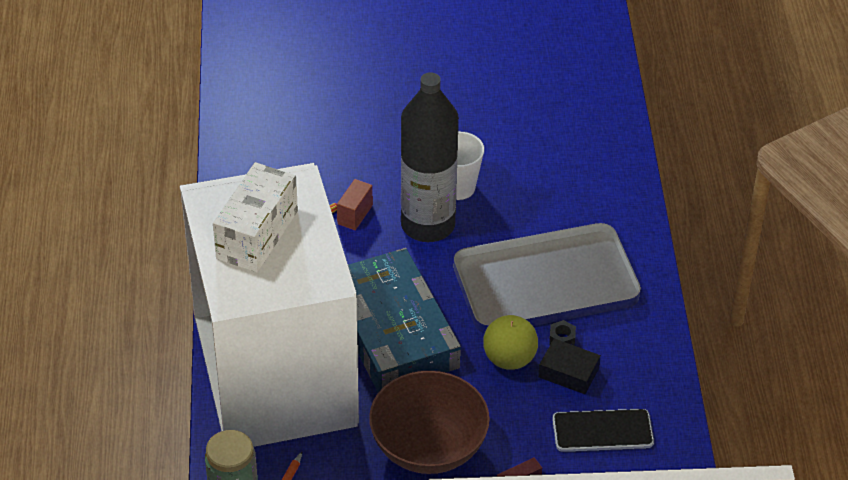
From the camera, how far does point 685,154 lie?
170.36 inches

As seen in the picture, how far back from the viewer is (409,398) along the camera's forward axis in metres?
2.964

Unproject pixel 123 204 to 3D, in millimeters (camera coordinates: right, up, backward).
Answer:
(-626, 74, -4209)

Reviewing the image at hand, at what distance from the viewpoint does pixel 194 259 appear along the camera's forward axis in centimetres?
299.5

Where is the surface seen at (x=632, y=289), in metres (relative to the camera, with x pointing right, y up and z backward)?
(0.325, -0.077, -3.150)

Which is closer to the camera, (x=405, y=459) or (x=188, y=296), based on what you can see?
(x=405, y=459)

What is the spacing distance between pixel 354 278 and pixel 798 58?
5.881 ft

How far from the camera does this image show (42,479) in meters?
3.727

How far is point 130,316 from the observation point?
3.999 m

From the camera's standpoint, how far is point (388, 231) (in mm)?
3233

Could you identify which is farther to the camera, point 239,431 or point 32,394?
point 32,394

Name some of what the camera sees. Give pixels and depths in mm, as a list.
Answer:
- nut (563, 329): 3083 mm
- phone (602, 430): 2954 mm

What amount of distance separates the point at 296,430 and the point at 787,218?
1610mm

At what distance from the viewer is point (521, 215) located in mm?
3260

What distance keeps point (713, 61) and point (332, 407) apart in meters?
1.904

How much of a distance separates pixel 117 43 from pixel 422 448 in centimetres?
191.0

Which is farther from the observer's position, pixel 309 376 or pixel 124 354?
pixel 124 354

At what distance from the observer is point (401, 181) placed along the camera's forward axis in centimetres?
316.6
